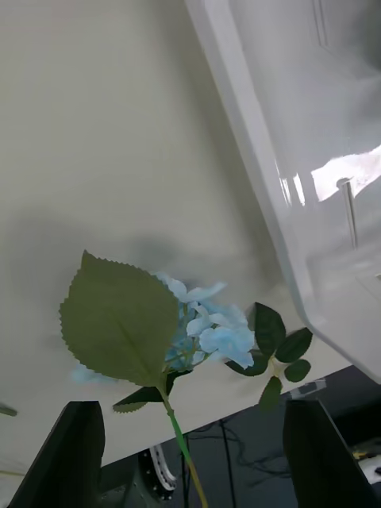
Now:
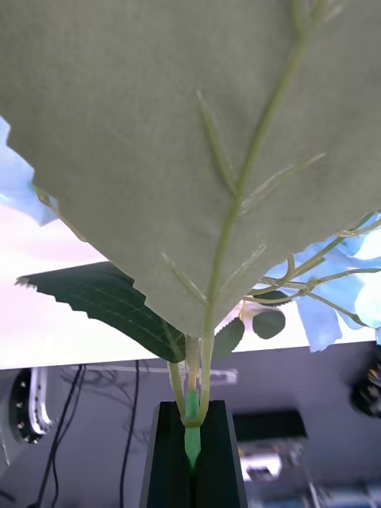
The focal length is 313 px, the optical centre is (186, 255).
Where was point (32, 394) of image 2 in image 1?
[155, 460]
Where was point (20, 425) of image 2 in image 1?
[154, 488]
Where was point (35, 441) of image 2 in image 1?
[169, 497]
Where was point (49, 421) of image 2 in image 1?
[174, 478]
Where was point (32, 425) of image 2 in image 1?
[163, 485]
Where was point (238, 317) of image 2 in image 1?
[272, 376]
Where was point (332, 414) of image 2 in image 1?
out of view
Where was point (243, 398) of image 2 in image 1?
[340, 399]
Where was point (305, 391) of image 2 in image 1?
out of view
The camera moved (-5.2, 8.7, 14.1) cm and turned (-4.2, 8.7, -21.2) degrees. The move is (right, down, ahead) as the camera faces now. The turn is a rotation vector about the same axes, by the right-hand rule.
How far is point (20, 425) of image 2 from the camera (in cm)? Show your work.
Match in image 1: (154, 488)
Lens distortion: too large to triangulate
Depth by eye ≈ 53.7 cm
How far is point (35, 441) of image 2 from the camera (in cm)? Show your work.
Match in image 1: (169, 497)
Lens distortion: too large to triangulate
Depth by eye ≈ 58.1 cm
